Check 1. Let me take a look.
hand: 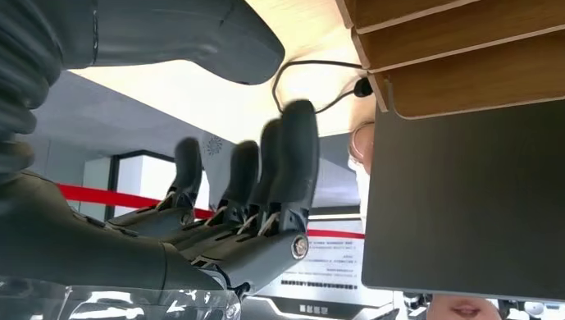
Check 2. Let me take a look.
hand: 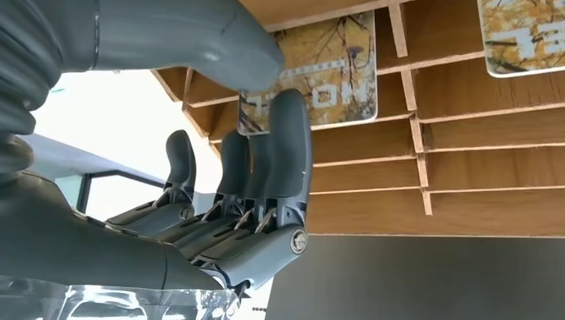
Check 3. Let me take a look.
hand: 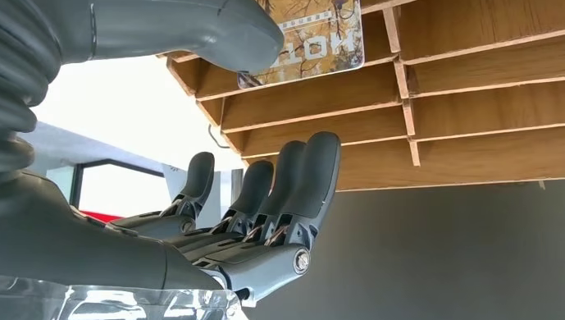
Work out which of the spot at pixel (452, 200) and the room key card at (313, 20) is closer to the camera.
Closer: the room key card at (313, 20)
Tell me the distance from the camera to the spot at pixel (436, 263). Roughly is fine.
Around 25 centimetres.
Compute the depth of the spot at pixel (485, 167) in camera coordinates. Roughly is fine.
Estimated at 20 centimetres.
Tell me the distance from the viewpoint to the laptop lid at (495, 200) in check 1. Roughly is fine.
Maybe 23 centimetres.
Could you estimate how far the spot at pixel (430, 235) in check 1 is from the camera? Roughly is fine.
About 24 centimetres from the camera.
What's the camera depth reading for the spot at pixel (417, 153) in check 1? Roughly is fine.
Close to 27 centimetres.
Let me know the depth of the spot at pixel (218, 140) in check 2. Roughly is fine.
I'd estimate 19 centimetres.
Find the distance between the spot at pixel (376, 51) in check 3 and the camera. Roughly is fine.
Close to 16 centimetres.
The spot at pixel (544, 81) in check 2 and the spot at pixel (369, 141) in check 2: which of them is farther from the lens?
The more distant is the spot at pixel (369, 141) in check 2.
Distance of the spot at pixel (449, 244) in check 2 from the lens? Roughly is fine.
27 centimetres, roughly.
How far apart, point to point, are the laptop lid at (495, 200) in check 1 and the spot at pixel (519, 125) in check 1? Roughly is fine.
It comes to 6 centimetres.
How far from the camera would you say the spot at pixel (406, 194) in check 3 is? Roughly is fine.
Maybe 29 centimetres.
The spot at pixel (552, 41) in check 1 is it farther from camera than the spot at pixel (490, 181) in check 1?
nope
